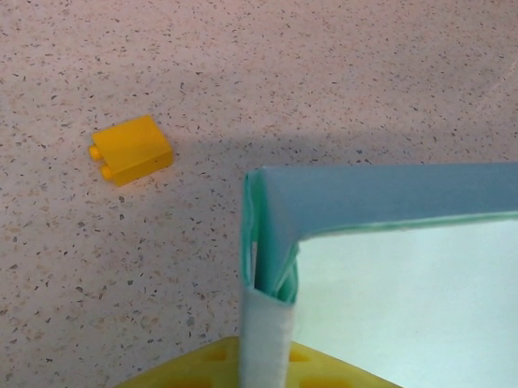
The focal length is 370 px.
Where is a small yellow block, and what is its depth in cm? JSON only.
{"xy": [131, 150], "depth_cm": 21.6}
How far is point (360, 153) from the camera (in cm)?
26.9
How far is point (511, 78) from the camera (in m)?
0.349
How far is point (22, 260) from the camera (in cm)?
19.2
